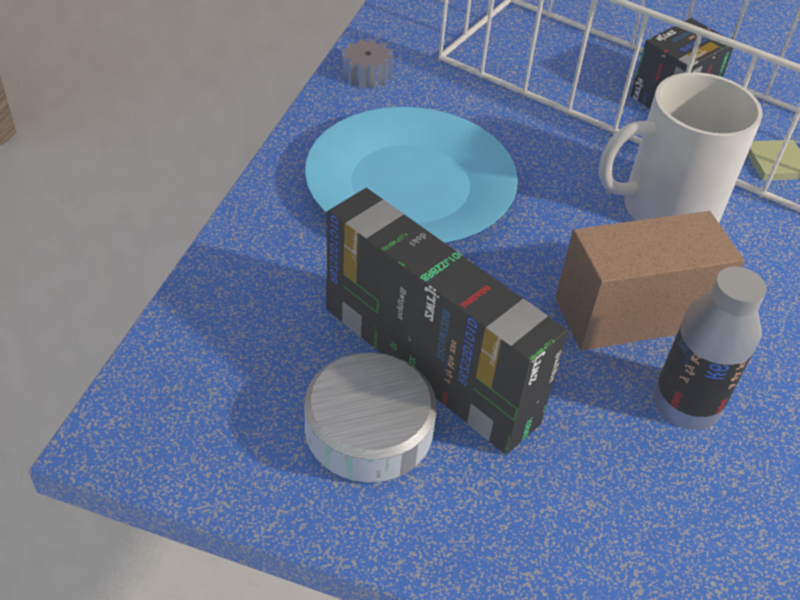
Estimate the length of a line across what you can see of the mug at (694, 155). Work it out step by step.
Actual size ≈ 9.7 cm
Opposite edges: (624, 126), (738, 173)
Size in pixels = √((738 - 624)² + (173 - 126)²) = 123 px
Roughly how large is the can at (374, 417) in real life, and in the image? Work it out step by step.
Actual size ≈ 8.2 cm
Opposite edges: (305, 417), (434, 417)
Size in pixels = 434 - 305 = 129 px
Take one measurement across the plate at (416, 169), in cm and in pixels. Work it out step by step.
Actual size ≈ 17.6 cm
Opposite edges: (314, 143), (514, 195)
Size in pixels = √((514 - 314)² + (195 - 143)²) = 207 px
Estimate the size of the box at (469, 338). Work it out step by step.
Actual size ≈ 18.9 cm
Opposite edges: (327, 222), (547, 401)
Size in pixels = √((547 - 327)² + (401 - 222)²) = 284 px
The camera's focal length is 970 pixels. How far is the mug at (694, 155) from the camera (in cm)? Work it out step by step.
Distance = focal length · actual size / size in pixels = 970 · 9.7 / 123 = 76.5 cm
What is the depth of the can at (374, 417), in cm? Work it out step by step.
Distance = focal length · actual size / size in pixels = 970 · 8.2 / 129 = 61.7 cm
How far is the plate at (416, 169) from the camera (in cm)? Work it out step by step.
Distance = focal length · actual size / size in pixels = 970 · 17.6 / 207 = 82.5 cm
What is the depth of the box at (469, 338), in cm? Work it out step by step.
Distance = focal length · actual size / size in pixels = 970 · 18.9 / 284 = 64.6 cm
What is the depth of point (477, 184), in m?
0.816
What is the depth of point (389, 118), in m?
0.859
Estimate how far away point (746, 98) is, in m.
0.760
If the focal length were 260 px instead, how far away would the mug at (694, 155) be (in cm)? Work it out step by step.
Distance = focal length · actual size / size in pixels = 260 · 9.7 / 123 = 20.5 cm
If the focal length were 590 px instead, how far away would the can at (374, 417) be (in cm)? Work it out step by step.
Distance = focal length · actual size / size in pixels = 590 · 8.2 / 129 = 37.5 cm
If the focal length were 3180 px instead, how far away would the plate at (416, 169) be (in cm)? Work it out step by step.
Distance = focal length · actual size / size in pixels = 3180 · 17.6 / 207 = 270.4 cm
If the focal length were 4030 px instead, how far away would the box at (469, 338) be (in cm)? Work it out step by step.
Distance = focal length · actual size / size in pixels = 4030 · 18.9 / 284 = 268.2 cm
